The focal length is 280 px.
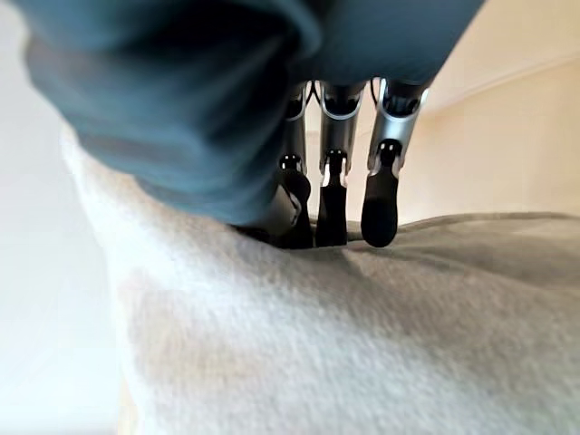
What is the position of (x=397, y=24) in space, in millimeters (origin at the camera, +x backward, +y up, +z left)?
(-56, 41, -24)

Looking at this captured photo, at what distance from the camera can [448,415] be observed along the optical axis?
7.5 cm

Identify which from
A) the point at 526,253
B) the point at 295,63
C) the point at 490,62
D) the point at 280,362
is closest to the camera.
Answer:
the point at 295,63

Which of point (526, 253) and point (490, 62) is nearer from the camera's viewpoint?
point (526, 253)

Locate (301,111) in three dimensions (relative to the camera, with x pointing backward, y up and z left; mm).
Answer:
(-109, 46, -9)

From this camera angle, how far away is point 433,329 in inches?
3.47

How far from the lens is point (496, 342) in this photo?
0.086m

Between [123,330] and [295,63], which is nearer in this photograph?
[295,63]

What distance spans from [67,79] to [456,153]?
0.454 meters

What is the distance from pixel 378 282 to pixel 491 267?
0.047m

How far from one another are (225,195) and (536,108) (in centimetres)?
40.6

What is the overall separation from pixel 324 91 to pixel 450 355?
0.307ft

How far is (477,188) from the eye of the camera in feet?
1.186

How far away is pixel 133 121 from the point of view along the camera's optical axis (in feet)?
0.163

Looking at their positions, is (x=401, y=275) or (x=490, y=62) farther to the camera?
(x=490, y=62)

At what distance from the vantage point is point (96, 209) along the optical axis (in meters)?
0.102

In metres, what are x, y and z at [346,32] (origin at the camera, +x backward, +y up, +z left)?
(-0.059, 0.041, -0.014)

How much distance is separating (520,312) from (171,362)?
0.111 metres

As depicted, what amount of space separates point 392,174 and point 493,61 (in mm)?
377

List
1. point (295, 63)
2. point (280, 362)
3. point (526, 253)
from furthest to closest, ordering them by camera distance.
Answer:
point (526, 253), point (280, 362), point (295, 63)

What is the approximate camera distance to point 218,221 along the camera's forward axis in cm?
10.1

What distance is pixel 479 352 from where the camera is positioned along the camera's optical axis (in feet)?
0.276

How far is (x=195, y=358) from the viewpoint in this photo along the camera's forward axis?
87mm
